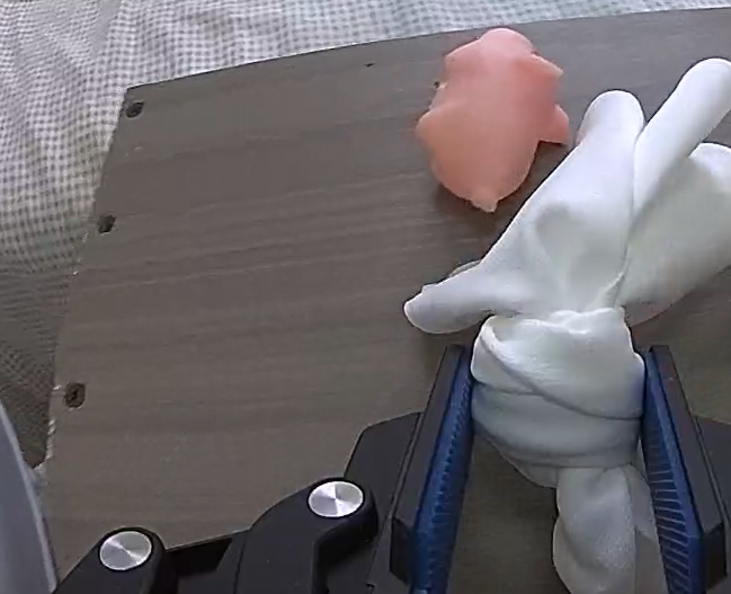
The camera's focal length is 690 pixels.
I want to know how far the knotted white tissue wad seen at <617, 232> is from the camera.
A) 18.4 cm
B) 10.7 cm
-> B) 10.7 cm
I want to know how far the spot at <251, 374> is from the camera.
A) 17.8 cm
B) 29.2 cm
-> A) 17.8 cm
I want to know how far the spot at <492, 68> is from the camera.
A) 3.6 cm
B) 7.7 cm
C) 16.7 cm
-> C) 16.7 cm
